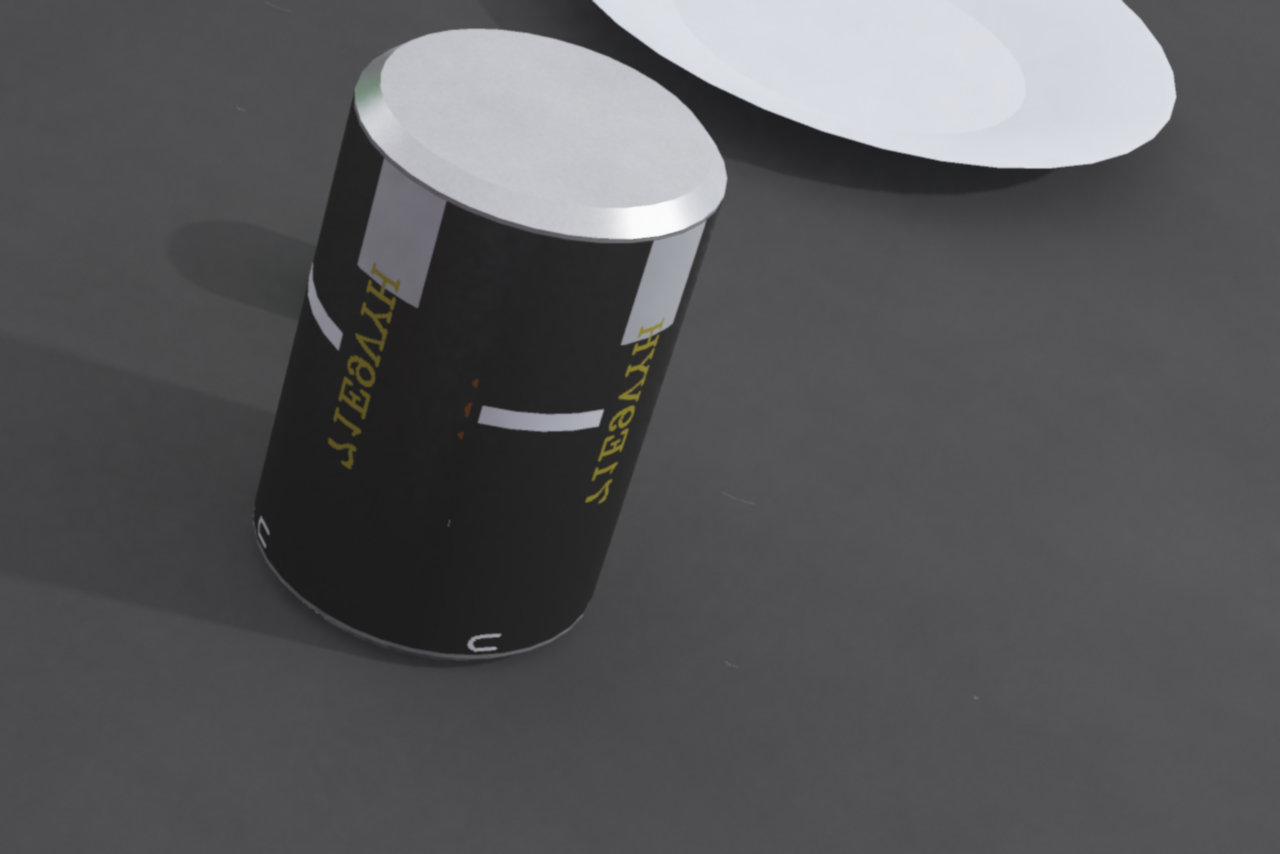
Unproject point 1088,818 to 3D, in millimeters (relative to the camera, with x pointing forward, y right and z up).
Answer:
(609, 94, -82)

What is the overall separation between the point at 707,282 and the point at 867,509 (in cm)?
9.4

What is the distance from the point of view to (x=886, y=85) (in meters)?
0.86

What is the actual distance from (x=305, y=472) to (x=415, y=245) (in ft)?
0.21

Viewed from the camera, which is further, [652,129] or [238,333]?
[238,333]

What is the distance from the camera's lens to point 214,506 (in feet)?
2.02

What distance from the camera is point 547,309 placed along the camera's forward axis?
0.54m

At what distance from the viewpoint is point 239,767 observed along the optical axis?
21.76 inches

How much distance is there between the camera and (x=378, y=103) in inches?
21.64

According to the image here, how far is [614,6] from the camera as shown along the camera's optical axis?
0.83 m

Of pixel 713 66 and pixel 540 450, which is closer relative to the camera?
pixel 540 450

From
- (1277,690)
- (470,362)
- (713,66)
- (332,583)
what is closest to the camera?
(470,362)

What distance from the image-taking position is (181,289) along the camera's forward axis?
0.68 m

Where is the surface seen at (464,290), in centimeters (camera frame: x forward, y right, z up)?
(54.2, -3.3, 2.5)

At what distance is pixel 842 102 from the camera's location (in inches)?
33.34

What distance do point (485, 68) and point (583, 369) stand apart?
0.06m

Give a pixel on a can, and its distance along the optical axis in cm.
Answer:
(482, 340), 54.7 cm

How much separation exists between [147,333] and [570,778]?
0.523 ft
